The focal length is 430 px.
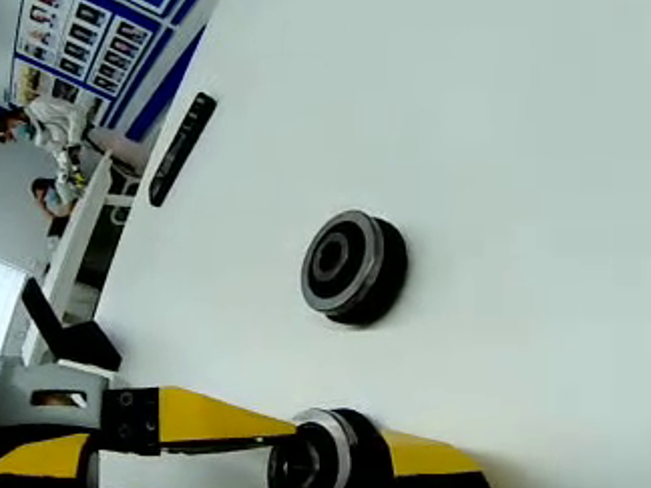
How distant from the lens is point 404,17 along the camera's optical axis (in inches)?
8.92

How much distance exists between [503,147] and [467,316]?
6.1 centimetres

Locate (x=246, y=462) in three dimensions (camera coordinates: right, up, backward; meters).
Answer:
(-0.033, -0.104, -0.180)

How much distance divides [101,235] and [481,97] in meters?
2.24

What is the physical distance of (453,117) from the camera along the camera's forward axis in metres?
0.17

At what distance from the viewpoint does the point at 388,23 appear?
0.24 metres

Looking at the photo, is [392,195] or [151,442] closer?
[151,442]

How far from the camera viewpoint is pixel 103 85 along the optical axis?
289.1cm

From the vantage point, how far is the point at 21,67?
2664 mm

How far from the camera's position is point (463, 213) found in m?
0.15

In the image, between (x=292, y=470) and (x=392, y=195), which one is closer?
(x=292, y=470)

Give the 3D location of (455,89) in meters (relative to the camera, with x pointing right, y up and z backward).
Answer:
(0.059, 0.066, -0.173)

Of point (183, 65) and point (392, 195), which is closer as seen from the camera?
point (392, 195)

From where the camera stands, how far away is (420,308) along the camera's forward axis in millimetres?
147

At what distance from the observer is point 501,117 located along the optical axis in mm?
148

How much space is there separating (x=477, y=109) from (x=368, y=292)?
0.09 meters

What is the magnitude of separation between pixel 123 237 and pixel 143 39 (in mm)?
2482

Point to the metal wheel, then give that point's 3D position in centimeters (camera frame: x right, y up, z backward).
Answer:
(328, 468), at (0.4, -7.0, -12.0)
